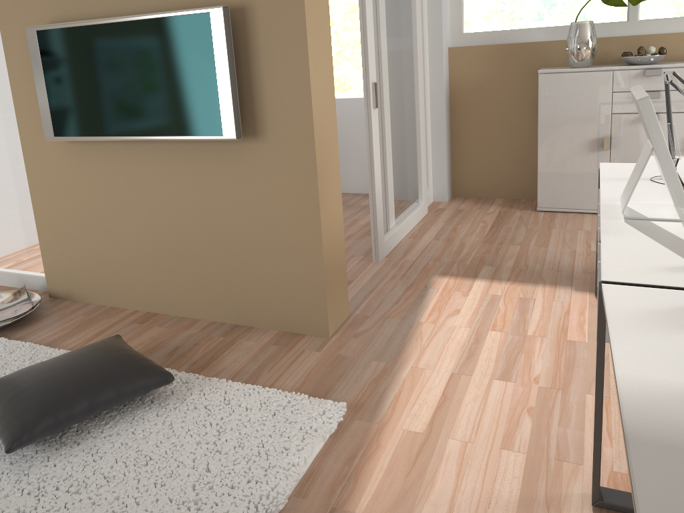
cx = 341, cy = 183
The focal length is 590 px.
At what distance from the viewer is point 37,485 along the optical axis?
1870 millimetres

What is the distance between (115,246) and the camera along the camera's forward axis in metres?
3.21

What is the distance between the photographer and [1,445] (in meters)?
2.08

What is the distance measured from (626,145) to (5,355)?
409cm

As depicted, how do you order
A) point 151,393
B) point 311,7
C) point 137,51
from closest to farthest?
point 151,393 < point 311,7 < point 137,51

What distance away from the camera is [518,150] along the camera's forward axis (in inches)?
194

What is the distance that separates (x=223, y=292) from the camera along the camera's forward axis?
2982 millimetres

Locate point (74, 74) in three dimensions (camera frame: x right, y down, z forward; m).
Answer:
(-1.31, -0.54, 2.88)

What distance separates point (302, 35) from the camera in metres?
2.50

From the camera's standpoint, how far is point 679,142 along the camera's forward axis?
4.13 metres

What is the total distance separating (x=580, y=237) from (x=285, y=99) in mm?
2422

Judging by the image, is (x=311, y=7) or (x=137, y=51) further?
(x=137, y=51)

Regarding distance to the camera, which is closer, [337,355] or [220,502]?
[220,502]

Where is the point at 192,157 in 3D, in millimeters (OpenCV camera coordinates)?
(-731, -129, 2866)

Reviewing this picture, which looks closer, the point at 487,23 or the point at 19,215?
the point at 19,215

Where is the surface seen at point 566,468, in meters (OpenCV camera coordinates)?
(0.70, 0.89, 1.84)

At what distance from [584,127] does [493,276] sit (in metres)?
1.63

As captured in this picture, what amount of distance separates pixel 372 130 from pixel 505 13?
2043mm

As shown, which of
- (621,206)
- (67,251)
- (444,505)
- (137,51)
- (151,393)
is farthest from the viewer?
(67,251)

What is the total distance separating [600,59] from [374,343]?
311 centimetres

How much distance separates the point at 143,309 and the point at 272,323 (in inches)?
32.1

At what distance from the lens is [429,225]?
445 centimetres

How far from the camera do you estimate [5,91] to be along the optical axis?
3390 millimetres
